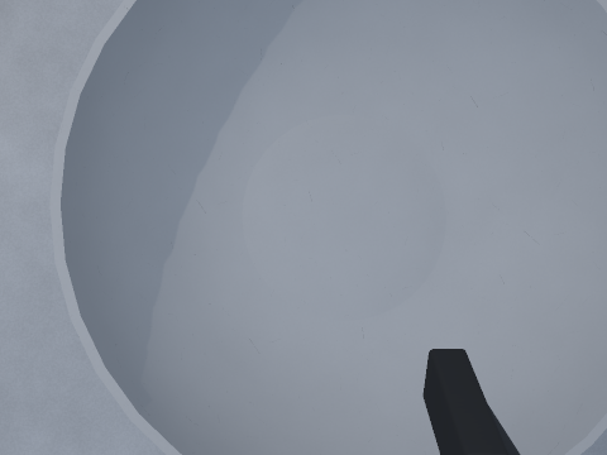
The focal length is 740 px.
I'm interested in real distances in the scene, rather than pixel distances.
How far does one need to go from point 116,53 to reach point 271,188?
81 millimetres

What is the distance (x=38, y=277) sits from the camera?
0.892ft

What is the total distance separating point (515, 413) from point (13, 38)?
8.91 inches

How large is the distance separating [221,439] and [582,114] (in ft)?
0.54

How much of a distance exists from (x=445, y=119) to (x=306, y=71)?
5.7 cm

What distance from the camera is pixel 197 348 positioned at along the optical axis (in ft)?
0.84

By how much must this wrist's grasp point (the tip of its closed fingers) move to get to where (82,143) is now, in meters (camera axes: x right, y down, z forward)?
(-0.049, -0.054, 0.080)

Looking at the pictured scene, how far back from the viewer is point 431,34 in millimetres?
274

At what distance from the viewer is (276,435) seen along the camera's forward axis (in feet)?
0.81

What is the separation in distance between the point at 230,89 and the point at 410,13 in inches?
2.78

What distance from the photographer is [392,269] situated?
284mm

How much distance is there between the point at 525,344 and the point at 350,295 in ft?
0.21

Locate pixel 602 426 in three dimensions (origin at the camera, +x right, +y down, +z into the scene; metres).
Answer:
(0.090, 0.060, 0.227)

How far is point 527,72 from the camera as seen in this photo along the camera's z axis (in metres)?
0.27

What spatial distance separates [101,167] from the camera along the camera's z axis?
23.6 centimetres

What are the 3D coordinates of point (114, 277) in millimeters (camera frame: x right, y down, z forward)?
(-61, 16, 238)

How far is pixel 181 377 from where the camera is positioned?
24.3cm

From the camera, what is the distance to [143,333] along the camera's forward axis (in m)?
0.24

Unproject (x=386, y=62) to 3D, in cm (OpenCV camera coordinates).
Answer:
(3.1, -6.2, 28.1)
